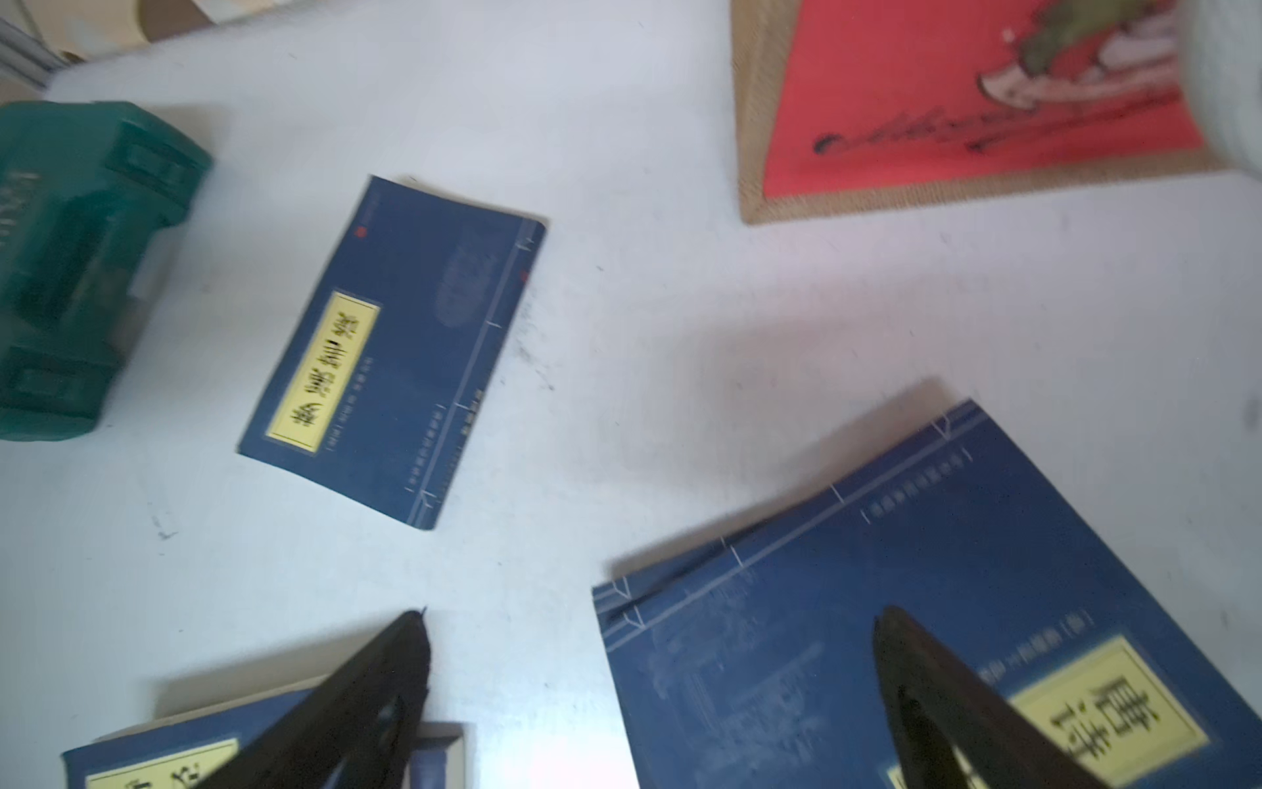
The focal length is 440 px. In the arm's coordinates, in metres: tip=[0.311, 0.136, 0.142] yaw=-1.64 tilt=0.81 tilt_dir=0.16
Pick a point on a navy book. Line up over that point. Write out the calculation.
Navy book: at (944, 532)
Spot straight below the gripper: (698, 591)
Offset right in the image ≈ 0.099 m
Offset up in the image ≈ 0.023 m
Image right, in the arm's axes = (cos(yaw), sin(yaw)) = (cos(-1.64), sin(-1.64)) = (-0.069, -0.998)
Image up, in the arm's axes = (-sin(yaw), cos(yaw)) = (0.998, -0.069)
Move = offset right * image right + offset up * image up = 0.099 * (-0.069, -0.998) + 0.023 * (0.998, -0.069) = (0.016, -0.100) m
Target = tip + move = (0.311, 0.136) + (0.016, -0.100) = (0.327, 0.036) m
Distance to move = sqrt(0.016^2 + (-0.100)^2) = 0.101 m
Lined up already (within 0.02 m)? 0.101 >= 0.02, so no
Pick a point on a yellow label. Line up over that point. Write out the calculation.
Yellow label: at (326, 368)
Spot straight below the gripper: (698, 591)
Offset right in the image ≈ -0.240 m
Offset up in the image ≈ 0.116 m
Image right, in the arm's axes = (cos(yaw), sin(yaw)) = (cos(-1.64), sin(-1.64)) = (-0.069, -0.998)
Image up, in the arm's axes = (-sin(yaw), cos(yaw)) = (0.998, -0.069)
Move = offset right * image right + offset up * image up = -0.240 * (-0.069, -0.998) + 0.116 * (0.998, -0.069) = (0.132, 0.232) m
Target = tip + move = (0.311, 0.136) + (0.132, 0.232) = (0.443, 0.368) m
Distance to move = sqrt(0.132^2 + 0.232^2) = 0.267 m
Lined up already (within 0.02 m)? 0.267 >= 0.02, so no
